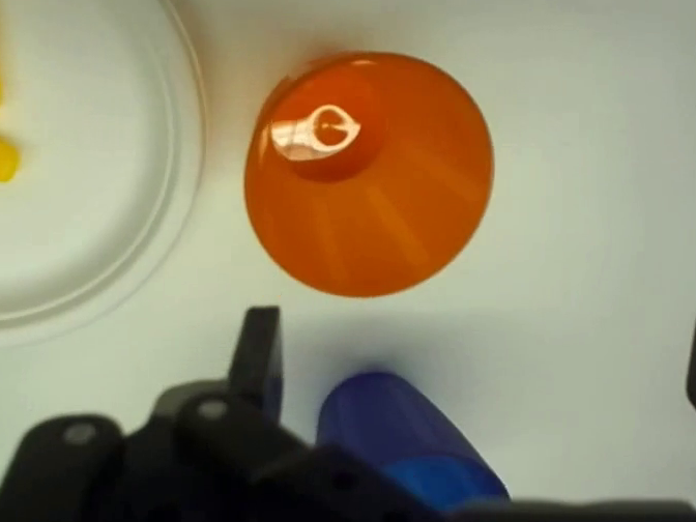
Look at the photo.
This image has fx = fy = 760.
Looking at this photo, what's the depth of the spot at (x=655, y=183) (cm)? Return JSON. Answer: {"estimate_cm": 34.5}
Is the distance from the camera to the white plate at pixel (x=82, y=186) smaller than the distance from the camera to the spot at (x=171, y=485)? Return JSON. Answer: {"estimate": false}
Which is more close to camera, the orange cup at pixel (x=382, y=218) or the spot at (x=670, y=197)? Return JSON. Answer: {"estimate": "orange cup at pixel (x=382, y=218)"}
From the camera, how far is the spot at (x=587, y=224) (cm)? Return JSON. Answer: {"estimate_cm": 34.7}
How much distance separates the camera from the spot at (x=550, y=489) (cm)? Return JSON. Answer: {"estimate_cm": 41.3}
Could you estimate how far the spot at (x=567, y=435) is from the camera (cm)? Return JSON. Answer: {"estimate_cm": 39.9}
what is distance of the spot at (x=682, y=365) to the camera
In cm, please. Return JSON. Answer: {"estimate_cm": 39.4}
